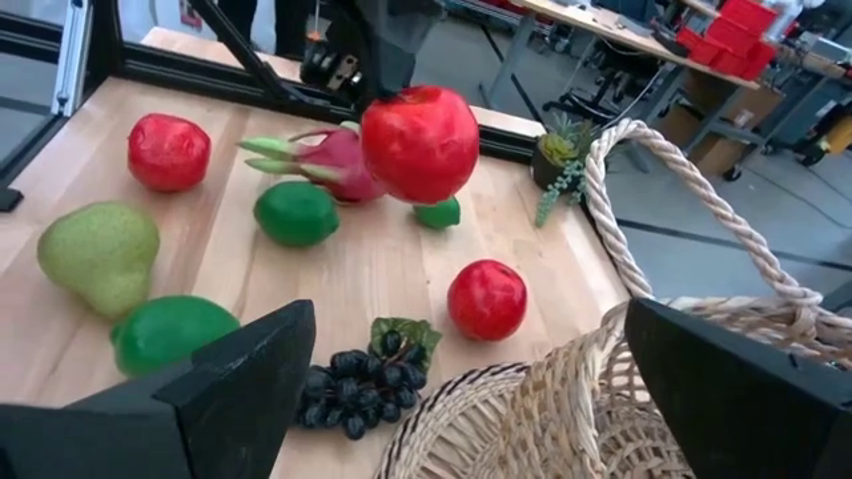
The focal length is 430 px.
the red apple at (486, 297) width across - 7.7cm
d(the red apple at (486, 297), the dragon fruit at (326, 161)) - 23.3cm
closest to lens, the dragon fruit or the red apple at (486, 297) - The red apple
